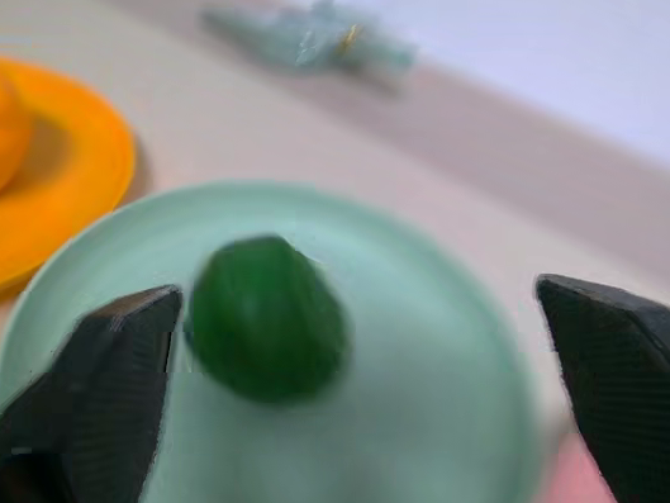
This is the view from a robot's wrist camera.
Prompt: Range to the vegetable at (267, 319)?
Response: Around 15.1 cm.

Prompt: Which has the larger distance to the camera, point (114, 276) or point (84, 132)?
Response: Point (84, 132).

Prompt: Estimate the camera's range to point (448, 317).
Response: Around 23.5 cm.

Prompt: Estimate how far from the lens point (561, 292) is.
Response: Around 9.4 cm.

